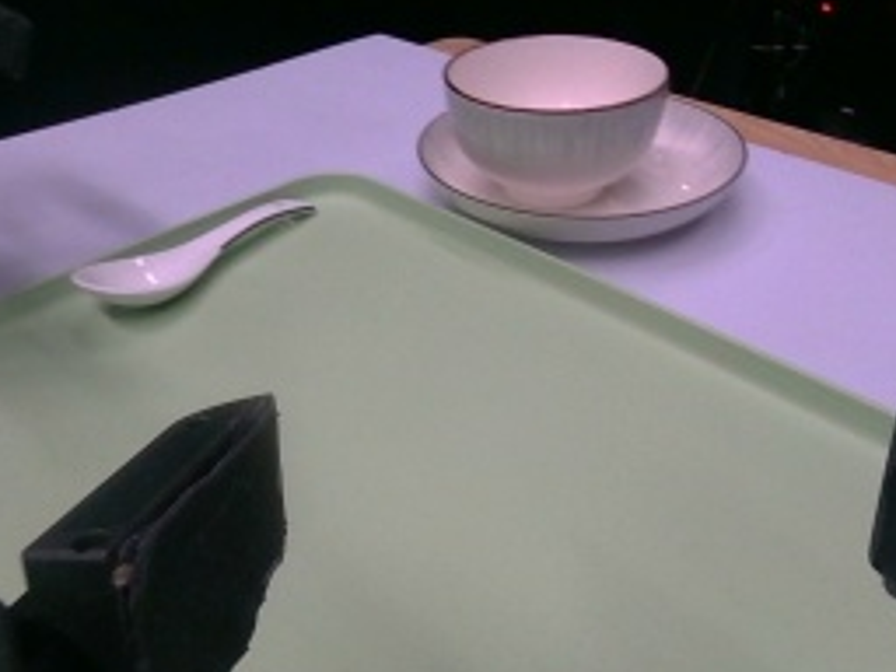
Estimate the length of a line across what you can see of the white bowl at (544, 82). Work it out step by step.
Actual size: about 9.9 cm
Edges: (453, 122), (659, 122)
Apparent size = 659 - 453 = 206 px
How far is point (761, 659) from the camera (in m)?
0.212
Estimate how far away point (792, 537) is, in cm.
24.4
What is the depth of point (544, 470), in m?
0.268
